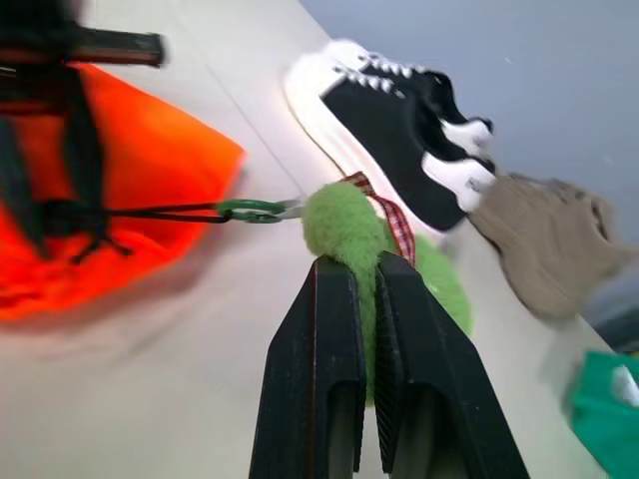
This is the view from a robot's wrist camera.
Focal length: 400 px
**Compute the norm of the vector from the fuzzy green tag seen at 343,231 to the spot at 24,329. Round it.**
15 centimetres

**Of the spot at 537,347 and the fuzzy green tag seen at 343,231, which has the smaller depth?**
The fuzzy green tag seen at 343,231

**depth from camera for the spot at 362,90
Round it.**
38 centimetres

